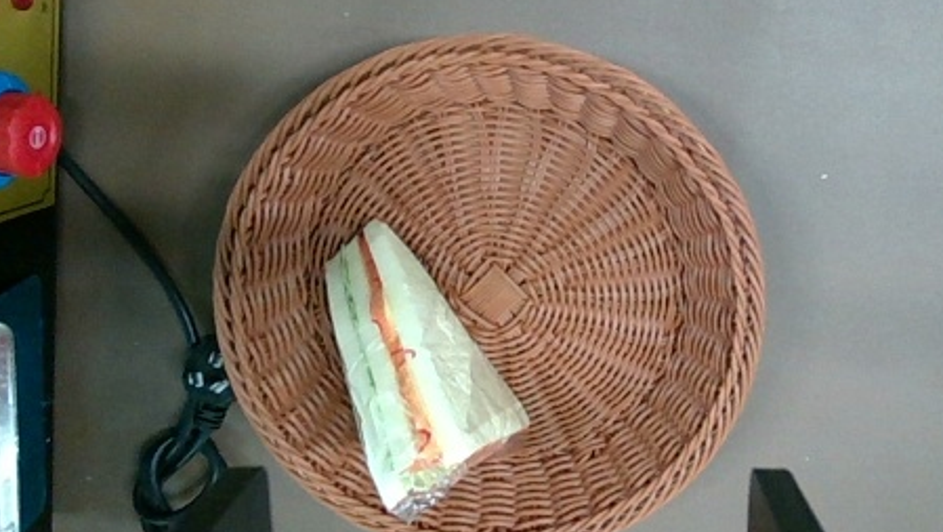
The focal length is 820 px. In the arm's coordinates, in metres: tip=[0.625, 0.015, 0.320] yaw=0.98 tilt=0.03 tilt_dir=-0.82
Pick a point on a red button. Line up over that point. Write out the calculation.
Red button: pixel (19, 133)
Spot straight below the gripper: (555, 211)
Error right in the image ≈ -0.253 m
Error up in the image ≈ 0.051 m
Image right, in the arm's axes = (cos(yaw), sin(yaw)) = (cos(0.98), sin(0.98)) = (0.557, 0.830)
Image up, in the arm's axes = (-sin(yaw), cos(yaw)) = (-0.830, 0.557)
Move = error right · image right + error up · image up = -0.253 · (0.557, 0.830) + 0.051 · (-0.830, 0.557) = (-0.183, -0.182) m
New position = tip + move = (0.625, 0.015) + (-0.183, -0.182) = (0.442, -0.167) m
Length of the move = √((-0.183)² + (-0.182)²) = 0.258 m
Lined up before moving (within 0.02 m)? 0.258 ≥ 0.02, so no
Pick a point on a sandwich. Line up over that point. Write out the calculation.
Sandwich: pixel (416, 366)
Spot straight below the gripper: (555, 211)
Error right in the image ≈ -0.067 m
Error up in the image ≈ -0.065 m
Image right, in the arm's axes = (cos(yaw), sin(yaw)) = (cos(0.98), sin(0.98)) = (0.557, 0.830)
Image up, in the arm's axes = (-sin(yaw), cos(yaw)) = (-0.830, 0.557)
Move = error right · image right + error up · image up = -0.067 · (0.557, 0.830) + (-0.065) · (-0.830, 0.557) = (0.017, -0.092) m
New position = tip + move = (0.625, 0.015) + (0.017, -0.092) = (0.642, -0.077) m
Length of the move = √(0.017² + (-0.092)²) = 0.094 m
Lined up before moving (within 0.02 m)? 0.094 ≥ 0.02, so no
